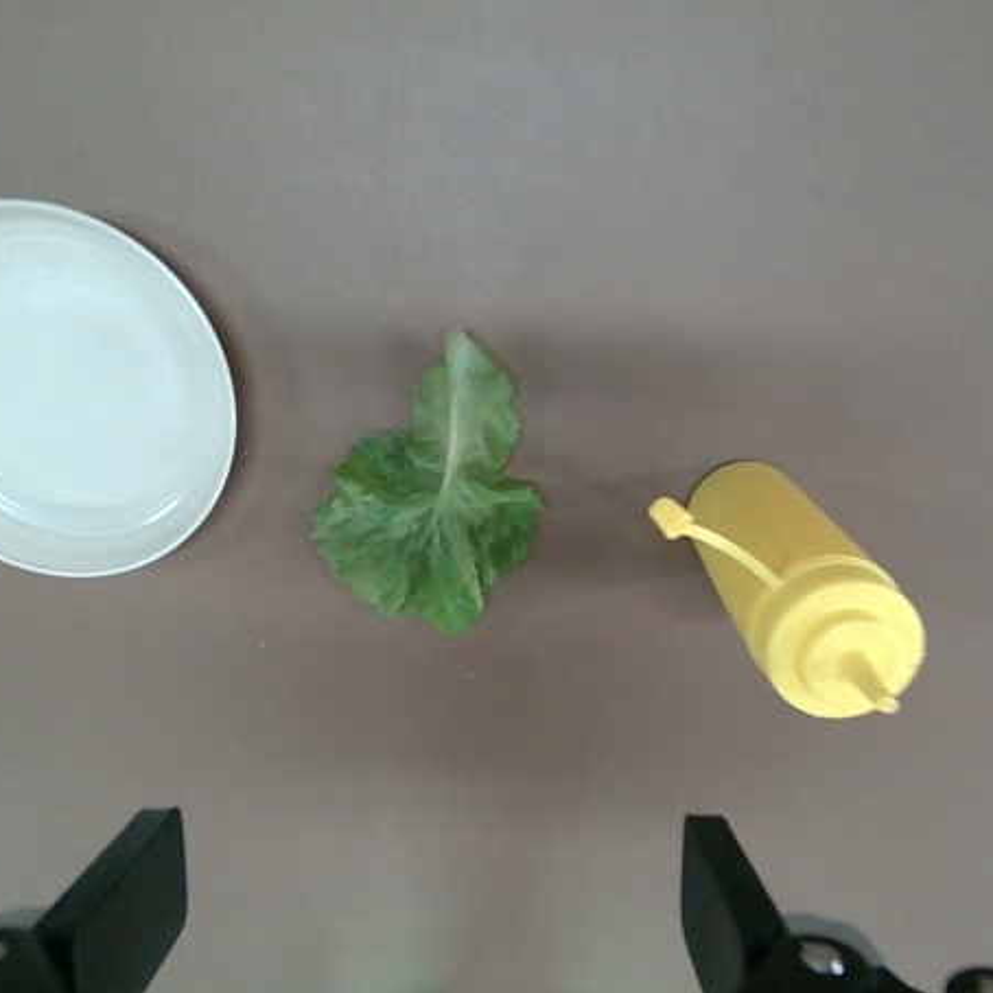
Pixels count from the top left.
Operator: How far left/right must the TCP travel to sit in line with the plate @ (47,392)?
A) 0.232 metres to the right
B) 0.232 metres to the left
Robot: B
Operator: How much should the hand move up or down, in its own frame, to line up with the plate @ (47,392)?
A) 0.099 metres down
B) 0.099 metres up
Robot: B
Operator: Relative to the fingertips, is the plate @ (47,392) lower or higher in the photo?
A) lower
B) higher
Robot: B
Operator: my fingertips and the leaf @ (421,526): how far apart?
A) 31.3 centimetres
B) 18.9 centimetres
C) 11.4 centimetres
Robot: A
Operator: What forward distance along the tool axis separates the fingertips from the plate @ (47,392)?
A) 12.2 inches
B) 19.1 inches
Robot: A
